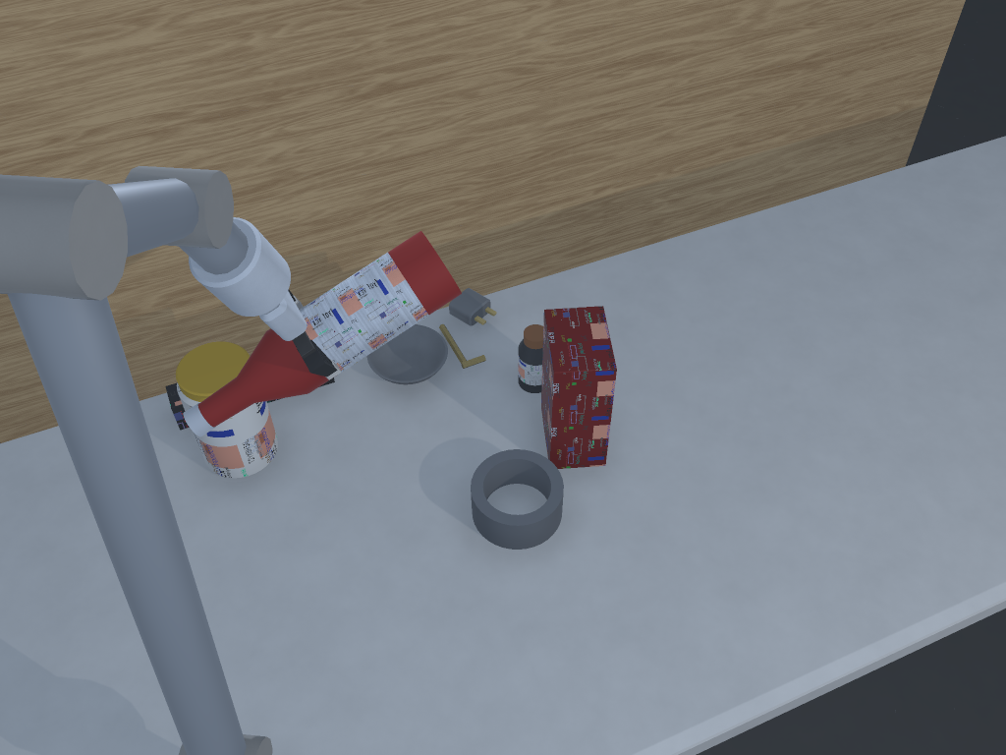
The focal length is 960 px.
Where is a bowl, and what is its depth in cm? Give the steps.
Position in the image: (410, 356)
Endpoints: (382, 377), (442, 338)
Span in the image = sqrt((442 - 382)^2 + (377 - 338)^2) = 72 px
Real span: about 9.4 cm
Depth = focal length * real span / span in the image = 960 * 9.4 / 72 = 125.3 cm
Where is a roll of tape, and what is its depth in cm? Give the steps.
Position in the image: (524, 474)
Endpoints: (517, 449), (517, 549)
Span in the image = 549 - 449 = 100 px
Real span: about 11.3 cm
Depth = focal length * real span / span in the image = 960 * 11.3 / 100 = 108.5 cm
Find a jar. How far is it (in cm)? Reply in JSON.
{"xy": [238, 435], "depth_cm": 107.6}
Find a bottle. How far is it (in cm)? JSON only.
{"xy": [530, 359], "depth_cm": 117.6}
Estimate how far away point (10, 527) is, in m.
1.093
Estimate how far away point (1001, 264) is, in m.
1.376
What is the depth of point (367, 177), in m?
1.545
